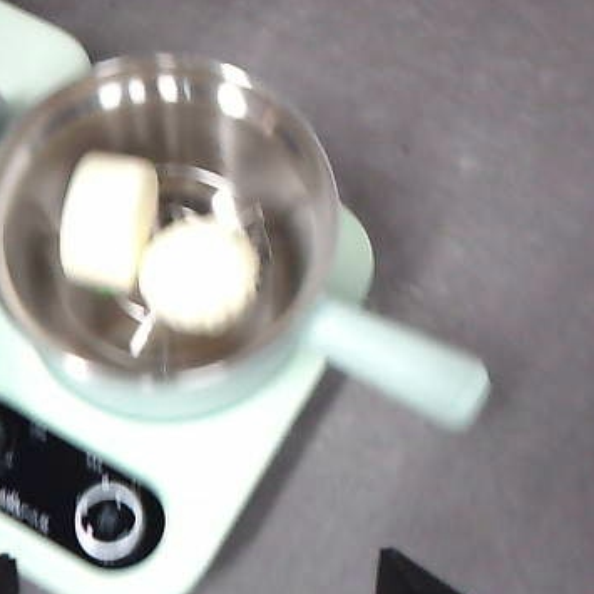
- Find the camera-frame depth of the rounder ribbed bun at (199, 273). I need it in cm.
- 33.2 centimetres
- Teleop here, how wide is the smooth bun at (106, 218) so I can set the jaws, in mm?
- 41 millimetres
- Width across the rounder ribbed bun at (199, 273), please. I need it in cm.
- 5.4 centimetres
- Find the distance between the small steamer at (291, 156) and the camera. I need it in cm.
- 31.4 centimetres
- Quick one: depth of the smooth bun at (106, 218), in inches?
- 13.2 inches
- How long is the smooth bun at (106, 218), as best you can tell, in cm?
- 6.1 centimetres
